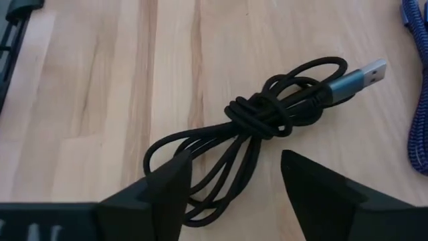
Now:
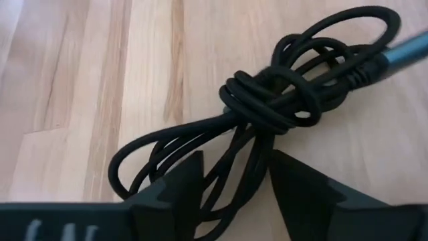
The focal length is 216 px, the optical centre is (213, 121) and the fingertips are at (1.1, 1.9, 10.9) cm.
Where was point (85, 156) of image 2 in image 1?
[120, 157]
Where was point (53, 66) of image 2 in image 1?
[87, 81]
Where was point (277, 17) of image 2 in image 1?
[278, 50]
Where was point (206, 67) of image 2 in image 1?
[222, 86]
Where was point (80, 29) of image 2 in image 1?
[110, 49]
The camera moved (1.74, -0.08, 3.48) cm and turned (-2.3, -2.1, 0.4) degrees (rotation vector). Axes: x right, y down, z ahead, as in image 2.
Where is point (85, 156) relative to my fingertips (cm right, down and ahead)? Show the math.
Same point in image 1: (120, 157)
Lens distortion: small
Corrected for the turn = (120, 157) rotated by (2.3, 2.1, -0.4) degrees = (130, 148)
Disparity in x = 130 - 85 = 45 px
Pixels from centre = 130 - 213 = -83 px
Depth = (focal length · move right - pixels from centre · move ahead) / disparity = (216 · 1.74 - (-83) · 3.48) / 45 = (375.84 - (-288.84)) / 45 = 664.68 / 45 = 14.8 cm
Right of the camera = (x - centre x) · depth / focal length = (85 - 213) · 14.8 / 216 = -8.8 cm
Down from the camera = (y - centre y) · depth / focal length = (156 - 121) · 14.8 / 216 = 2.4 cm
Offset = (right, down, depth) - fingertips = (-8.8, 2.4, 14.8) - (1.1, 1.9, 10.9) = (-9.9, 0.5, 3.9) cm
Between the fingers? no
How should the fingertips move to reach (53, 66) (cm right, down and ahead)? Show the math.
Same point in image 1: (87, 81)
Lens distortion: small
Corrected for the turn = (87, 81) rotated by (2.3, 2.1, -0.4) degrees = (96, 74)
Disparity in x = 96 - 53 = 43 px
Pixels from centre = 96 - 213 = -117 px
Depth = (focal length · move right - pixels from centre · move ahead) / disparity = (216 · 1.74 - (-117) · 3.48) / 43 = (375.84 - (-407.16)) / 43 = 783 / 43 = 18.2 cm
Right of the camera = (x - centre x) · depth / focal length = (53 - 213) · 18.2 / 216 = -13.5 cm
Down from the camera = (y - centre y) · depth / focal length = (66 - 121) · 18.2 / 216 = -4.6 cm
Offset = (right, down, depth) - fingertips = (-13.5, -4.6, 18.2) - (1.1, 1.9, 10.9) = (-14.6, -6.5, 7.3) cm
Between the fingers? no
